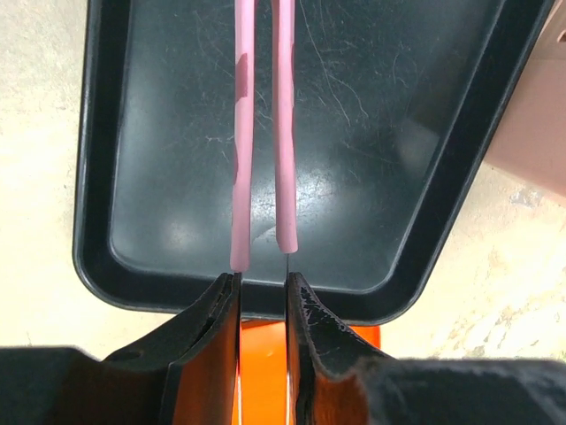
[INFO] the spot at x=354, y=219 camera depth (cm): 27.6
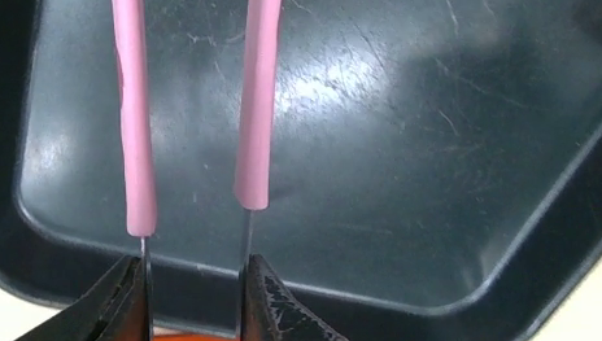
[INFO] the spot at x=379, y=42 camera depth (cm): 19.7
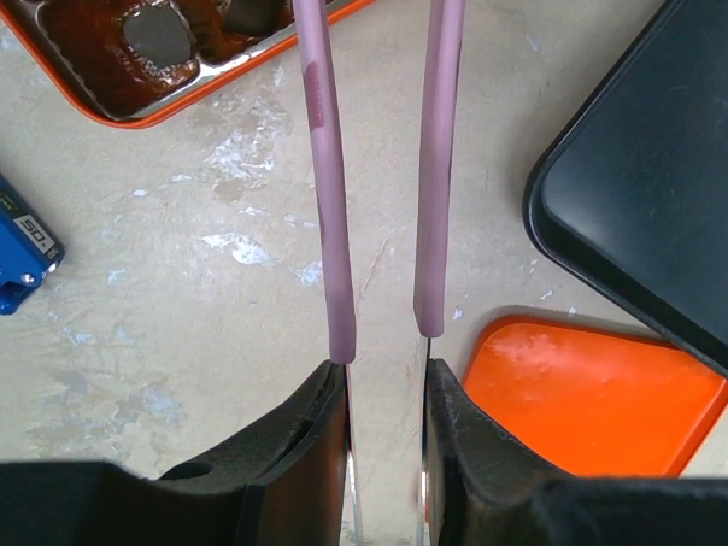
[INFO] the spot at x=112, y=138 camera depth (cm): 26.1
